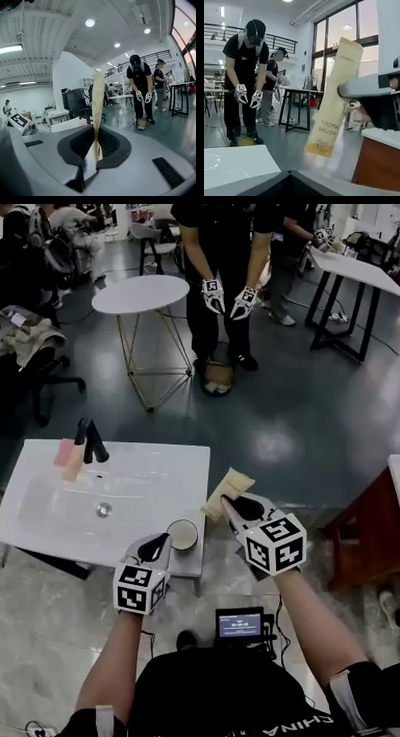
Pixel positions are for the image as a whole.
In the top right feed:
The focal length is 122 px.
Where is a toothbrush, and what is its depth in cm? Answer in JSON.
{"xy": [332, 100], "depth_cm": 19.3}
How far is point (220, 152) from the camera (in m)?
0.36
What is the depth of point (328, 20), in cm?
475.5
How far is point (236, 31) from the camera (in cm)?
487.0
